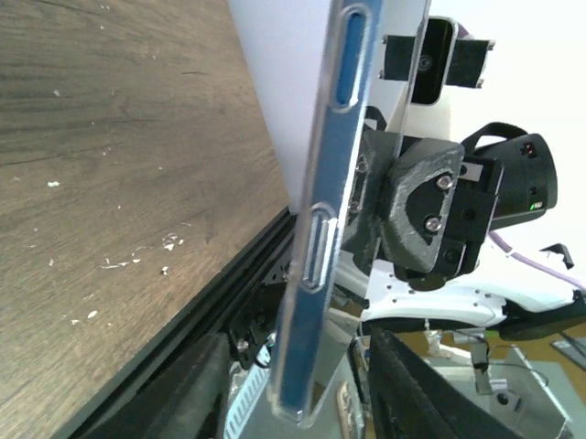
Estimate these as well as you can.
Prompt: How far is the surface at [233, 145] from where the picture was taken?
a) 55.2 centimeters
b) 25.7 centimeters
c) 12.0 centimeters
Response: a)

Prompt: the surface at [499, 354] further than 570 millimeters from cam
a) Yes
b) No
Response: a)

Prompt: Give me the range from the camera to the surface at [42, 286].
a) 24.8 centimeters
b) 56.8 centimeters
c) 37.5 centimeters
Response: a)

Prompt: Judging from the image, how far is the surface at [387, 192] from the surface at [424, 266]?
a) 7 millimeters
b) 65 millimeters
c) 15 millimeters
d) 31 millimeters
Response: b)

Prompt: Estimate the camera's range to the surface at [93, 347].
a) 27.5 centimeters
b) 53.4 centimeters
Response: a)

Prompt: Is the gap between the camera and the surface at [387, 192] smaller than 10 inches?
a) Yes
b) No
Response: a)

